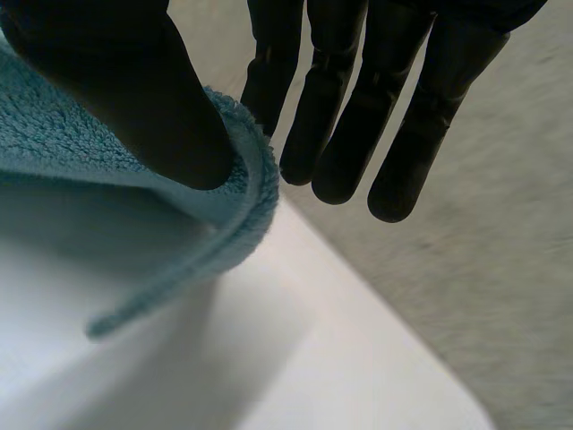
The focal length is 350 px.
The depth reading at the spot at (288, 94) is 56.8 cm.
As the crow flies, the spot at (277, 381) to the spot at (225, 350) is 5.2 cm.
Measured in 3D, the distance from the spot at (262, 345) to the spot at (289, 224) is 24.6 cm.
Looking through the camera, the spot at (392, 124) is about 50.7 cm away.
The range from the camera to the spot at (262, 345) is 30.3 cm.
